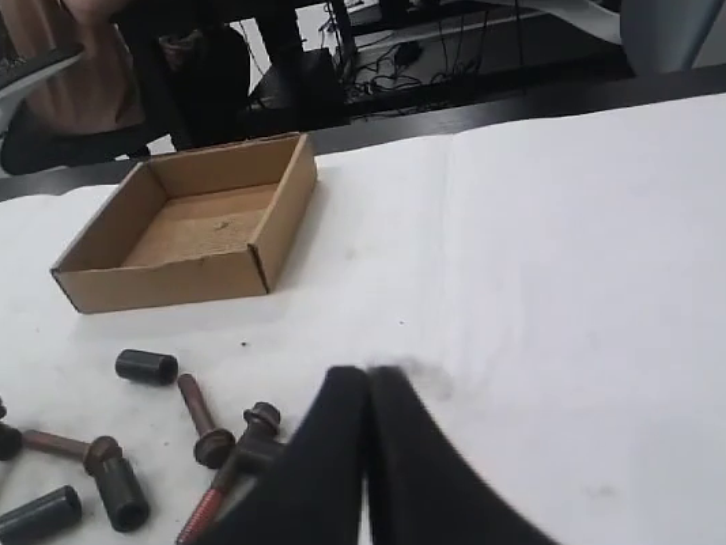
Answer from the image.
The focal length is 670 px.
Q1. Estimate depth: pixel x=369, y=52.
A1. About 277.8 centimeters

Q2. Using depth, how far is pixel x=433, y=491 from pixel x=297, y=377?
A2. About 30.5 centimeters

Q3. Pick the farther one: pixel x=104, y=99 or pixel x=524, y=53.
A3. Pixel x=524, y=53

